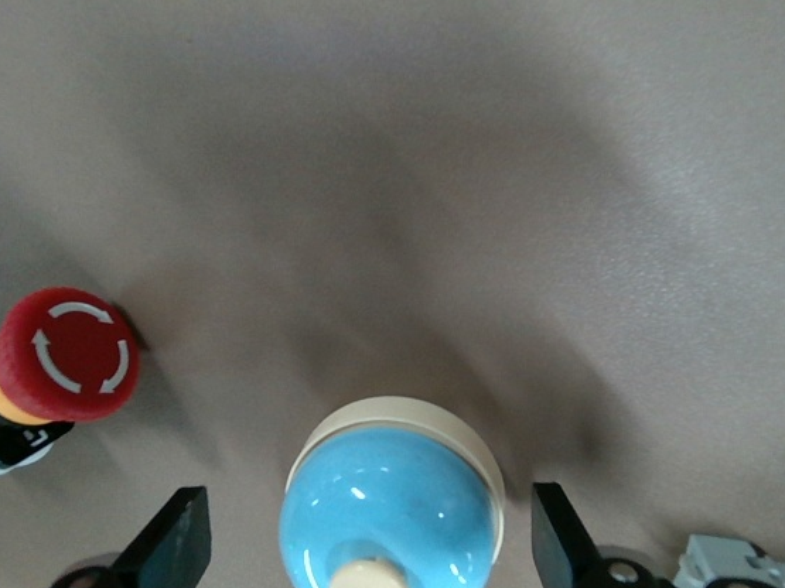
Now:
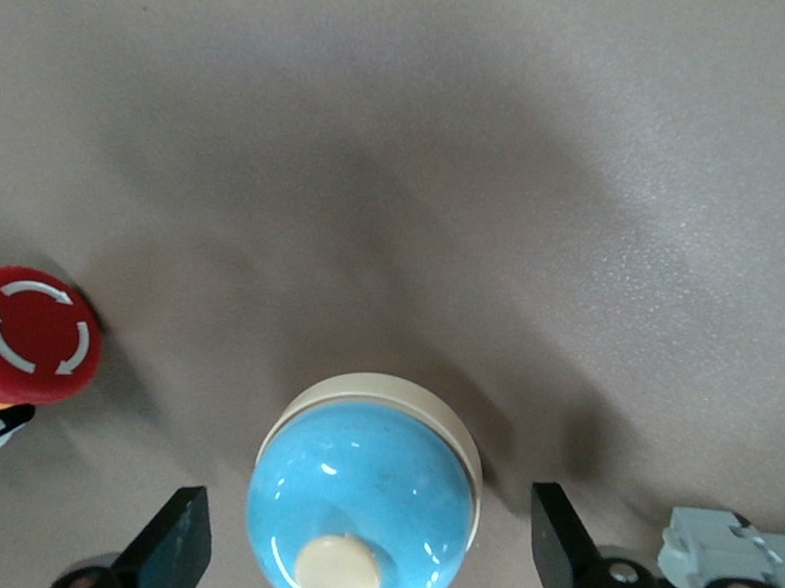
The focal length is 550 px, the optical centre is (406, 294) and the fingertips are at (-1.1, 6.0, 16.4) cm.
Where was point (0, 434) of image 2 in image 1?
[43, 445]
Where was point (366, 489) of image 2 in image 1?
[395, 513]
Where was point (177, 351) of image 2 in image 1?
[212, 368]
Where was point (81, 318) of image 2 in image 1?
[121, 337]
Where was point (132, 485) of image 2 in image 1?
[165, 494]
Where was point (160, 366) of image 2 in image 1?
[195, 383]
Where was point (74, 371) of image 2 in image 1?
[115, 389]
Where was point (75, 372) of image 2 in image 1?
[117, 390]
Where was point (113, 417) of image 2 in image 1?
[149, 429]
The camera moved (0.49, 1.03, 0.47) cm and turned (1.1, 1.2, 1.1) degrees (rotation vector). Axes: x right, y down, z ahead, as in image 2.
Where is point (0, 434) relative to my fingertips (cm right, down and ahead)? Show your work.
Match in image 1: (43, 445)
Lens distortion: small
Corrected for the turn = (43, 445) rotated by (-1.1, -1.2, -1.1) degrees = (27, 466)
Disparity in y = 466 - 434 = 32 px
Pixels from centre = 466 - 294 = 172 px
Depth = (focal length · move down - pixels from centre · move ahead) / disparity = (550 · 1.03 - 172 · 0.47) / 32 = (566.5 - 80.84) / 32 = 485.66 / 32 = 15.2 cm
Right of the camera ≈ -11.4 cm
Down from the camera ≈ 3.9 cm
From the fingertips = (right, down, depth) - fingertips = (-11.4, 3.9, 15.2) - (-1.1, 6.0, 16.4) = (-10.3, -2.1, -1.2) cm
Is that point where the fingertips would close? no
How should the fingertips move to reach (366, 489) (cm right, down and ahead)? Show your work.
Match in image 1: (395, 513)
Lens distortion: small
Corrected for the turn = (395, 513) rotated by (-1.1, -1.2, -1.1) degrees = (388, 526)
Disparity in y = 526 - 489 = 37 px
Pixels from centre = 526 - 294 = 232 px
Depth = (focal length · move down - pixels from centre · move ahead) / disparity = (550 · 1.03 - 232 · 0.47) / 37 = (566.5 - 109.04) / 37 = 457.46 / 37 = 12.4 cm
Right of the camera = (x - centre x) · depth / focal length = (366 - 406) · 12.4 / 550 = -0.9 cm
Down from the camera = (y - centre y) · depth / focal length = (489 - 294) · 12.4 / 550 = 4.4 cm
From the fingertips = (right, down, depth) - fingertips = (-0.9, 4.4, 12.4) - (-1.1, 6.0, 16.4) = (0.2, -1.6, -4.0) cm
Is that point where the fingertips would close? no
